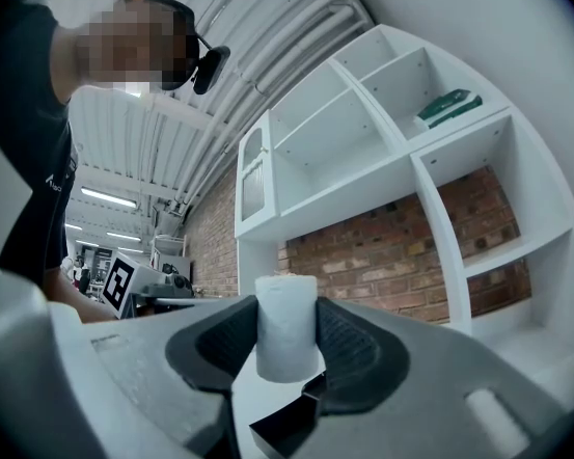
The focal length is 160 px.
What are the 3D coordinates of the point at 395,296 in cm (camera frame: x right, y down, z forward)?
(40.0, 25.3, 49.2)

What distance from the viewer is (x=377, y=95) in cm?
39.2

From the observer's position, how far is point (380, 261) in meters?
0.558

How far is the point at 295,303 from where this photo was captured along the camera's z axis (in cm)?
10.2

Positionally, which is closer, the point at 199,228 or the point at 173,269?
the point at 173,269

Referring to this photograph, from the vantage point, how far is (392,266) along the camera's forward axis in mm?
521

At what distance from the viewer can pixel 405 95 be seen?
0.372m

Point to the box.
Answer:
(284, 426)

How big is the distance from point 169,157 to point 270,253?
260.9 centimetres

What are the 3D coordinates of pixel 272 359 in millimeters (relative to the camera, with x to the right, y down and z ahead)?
(-10, 95, 97)

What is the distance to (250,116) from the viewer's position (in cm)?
136.6

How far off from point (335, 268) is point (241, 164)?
74.5cm

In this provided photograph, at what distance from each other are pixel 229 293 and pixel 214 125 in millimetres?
1693

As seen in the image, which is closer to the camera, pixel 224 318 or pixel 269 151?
pixel 224 318

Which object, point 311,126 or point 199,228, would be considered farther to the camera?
point 199,228

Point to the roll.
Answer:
[288,326]

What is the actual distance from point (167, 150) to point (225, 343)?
294.1cm

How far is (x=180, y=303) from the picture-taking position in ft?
0.441

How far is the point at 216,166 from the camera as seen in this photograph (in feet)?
6.386
